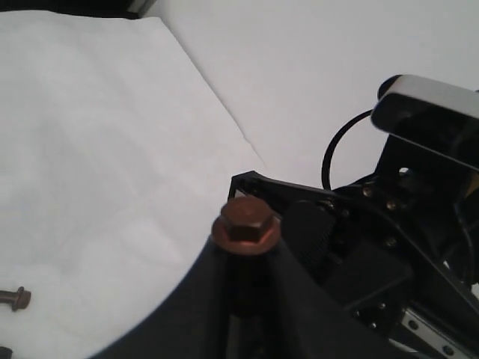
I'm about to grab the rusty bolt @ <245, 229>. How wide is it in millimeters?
19 millimeters
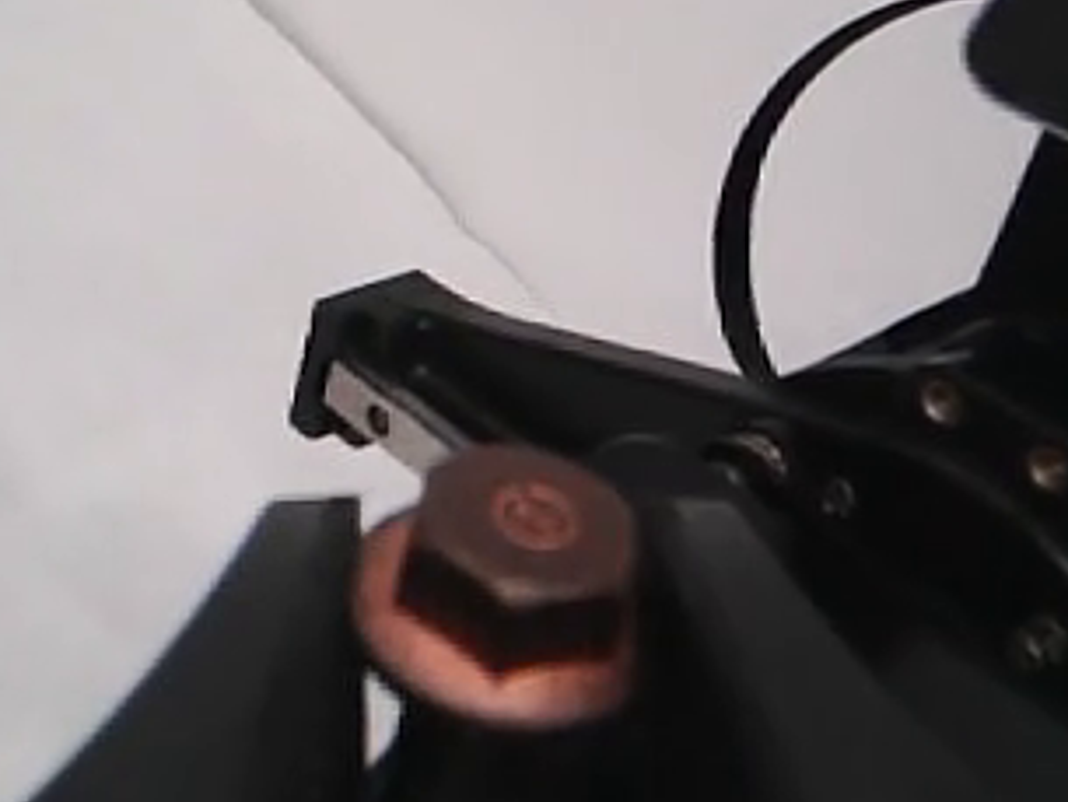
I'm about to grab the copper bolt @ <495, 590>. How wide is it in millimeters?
16 millimeters
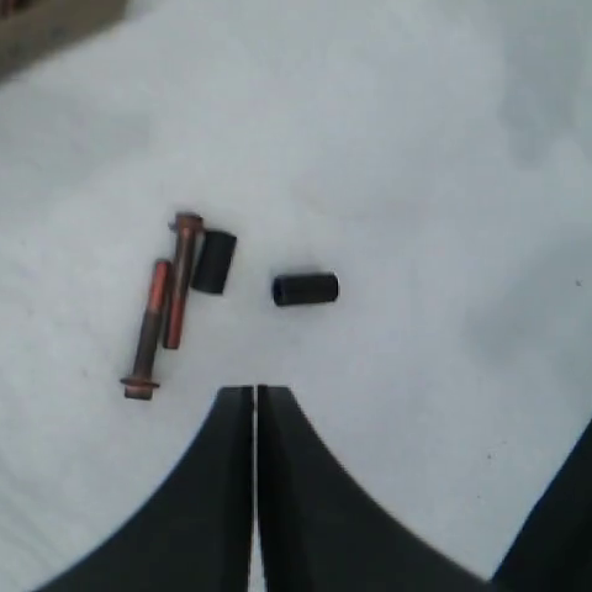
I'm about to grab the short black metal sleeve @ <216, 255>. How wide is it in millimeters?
17 millimeters
